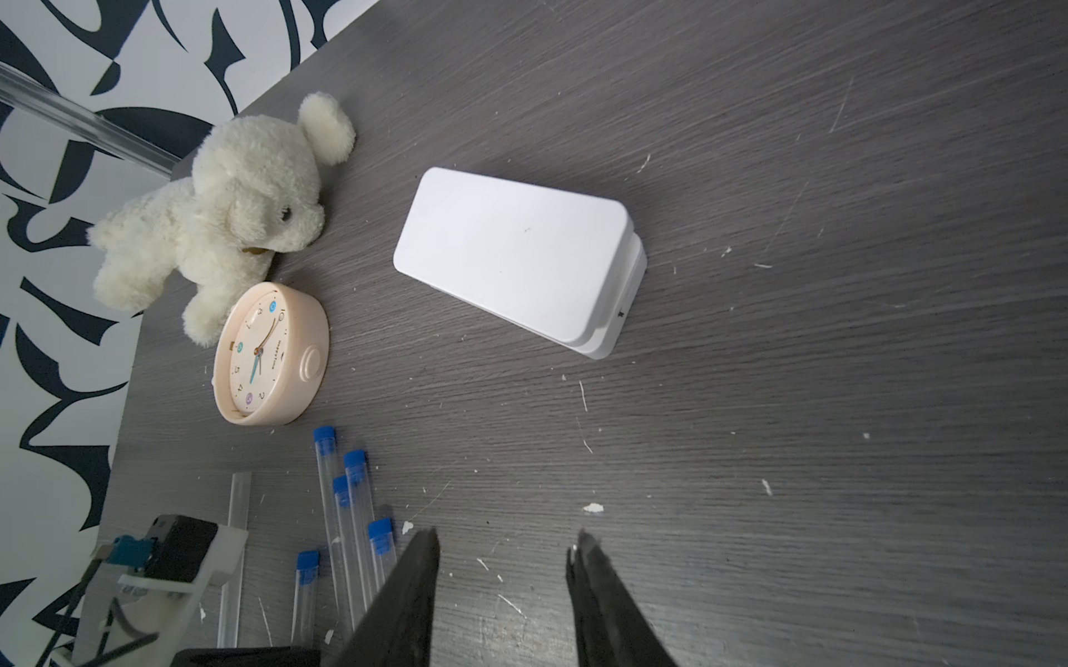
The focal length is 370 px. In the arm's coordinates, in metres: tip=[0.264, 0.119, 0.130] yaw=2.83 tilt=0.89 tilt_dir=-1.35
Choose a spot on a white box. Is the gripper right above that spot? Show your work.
White box: pixel (532, 251)
Spot straight below the gripper: (640, 498)
Gap right in the image ≈ -0.030 m
Gap up in the image ≈ 0.112 m
Image right, in the arm's axes = (cos(yaw), sin(yaw)) = (cos(2.83), sin(2.83)) = (-0.952, 0.307)
Image up, in the arm's axes = (-sin(yaw), cos(yaw)) = (-0.307, -0.952)
Move = gap right × image right + gap up × image up = -0.030 × (-0.952, 0.307) + 0.112 × (-0.307, -0.952) = (-0.006, -0.116) m
Target = tip + move = (0.264, 0.119) + (-0.006, -0.116) = (0.258, 0.003) m
Distance to move = √((-0.006)² + (-0.116)²) = 0.116 m
Lined up (within 0.02 m)? 0.116 ≥ 0.02, so no
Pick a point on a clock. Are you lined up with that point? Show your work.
Clock: pixel (272, 348)
Spot straight below the gripper: (640, 498)
Gap right in the image ≈ -0.301 m
Gap up in the image ≈ 0.100 m
Image right, in the arm's axes = (cos(yaw), sin(yaw)) = (cos(2.83), sin(2.83)) = (-0.952, 0.307)
Image up, in the arm's axes = (-sin(yaw), cos(yaw)) = (-0.307, -0.952)
Move = gap right × image right + gap up × image up = -0.301 × (-0.952, 0.307) + 0.100 × (-0.307, -0.952) = (0.256, -0.188) m
Target = tip + move = (0.264, 0.119) + (0.256, -0.188) = (0.520, -0.069) m
Distance to move = √(0.256² + (-0.188)²) = 0.318 m
Lined up (within 0.02 m)? 0.318 ≥ 0.02, so no
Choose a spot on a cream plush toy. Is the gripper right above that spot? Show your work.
Cream plush toy: pixel (213, 225)
Spot straight below the gripper: (640, 498)
Gap right in the image ≈ -0.294 m
Gap up in the image ≈ 0.180 m
Image right, in the arm's axes = (cos(yaw), sin(yaw)) = (cos(2.83), sin(2.83)) = (-0.952, 0.307)
Image up, in the arm's axes = (-sin(yaw), cos(yaw)) = (-0.307, -0.952)
Move = gap right × image right + gap up × image up = -0.294 × (-0.952, 0.307) + 0.180 × (-0.307, -0.952) = (0.225, -0.262) m
Target = tip + move = (0.264, 0.119) + (0.225, -0.262) = (0.489, -0.143) m
Distance to move = √(0.225² + (-0.262)²) = 0.345 m
Lined up (within 0.02 m)? 0.345 ≥ 0.02, so no
